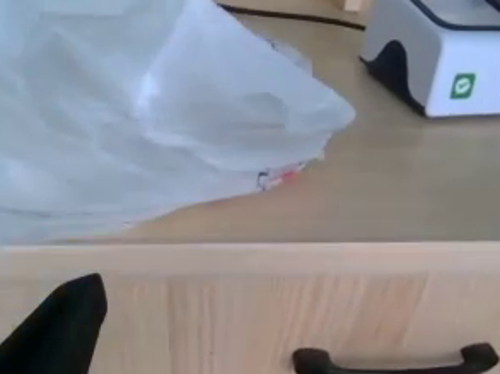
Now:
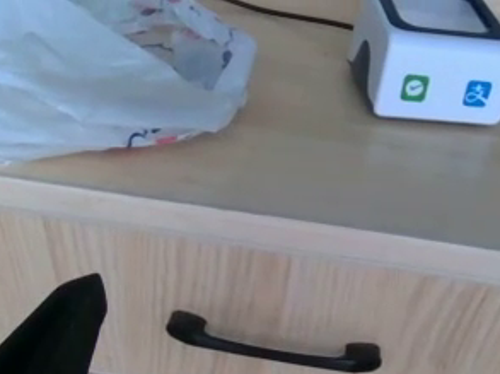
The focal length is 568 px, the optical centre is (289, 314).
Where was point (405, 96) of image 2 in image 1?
[454, 95]
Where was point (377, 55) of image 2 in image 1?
[422, 56]
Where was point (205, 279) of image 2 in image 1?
[336, 313]
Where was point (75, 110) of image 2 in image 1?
[224, 162]
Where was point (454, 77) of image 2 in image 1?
[496, 71]
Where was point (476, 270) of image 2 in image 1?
out of view
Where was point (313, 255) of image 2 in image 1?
[450, 271]
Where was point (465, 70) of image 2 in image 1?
out of view
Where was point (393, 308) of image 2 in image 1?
out of view
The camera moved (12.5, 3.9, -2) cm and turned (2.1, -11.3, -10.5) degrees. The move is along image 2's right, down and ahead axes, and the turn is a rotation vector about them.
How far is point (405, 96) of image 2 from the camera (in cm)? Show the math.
Match in image 1: (454, 95)
Lens distortion: small
Corrected for the turn = (454, 95) rotated by (-2.1, 11.3, 10.5) degrees = (621, 147)
Disparity in x = 621 - 405 = 216 px
Pixels from centre = 621 - 289 = 332 px
Depth = (focal length * move right - pixels from centre * move ahead) / disparity = (568 * 12.5 - 332 * (-2)) / 216 = (7100 - (-664)) / 216 = 7764 / 216 = 35.9 cm
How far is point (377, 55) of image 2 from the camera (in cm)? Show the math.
Match in image 1: (422, 56)
Lens distortion: small
Corrected for the turn = (422, 56) rotated by (-2.1, 11.3, 10.5) degrees = (591, 103)
Disparity in x = 591 - 377 = 214 px
Pixels from centre = 591 - 289 = 302 px
Depth = (focal length * move right - pixels from centre * move ahead) / disparity = (568 * 12.5 - 302 * (-2)) / 214 = (7100 - (-604)) / 214 = 7704 / 214 = 36.0 cm
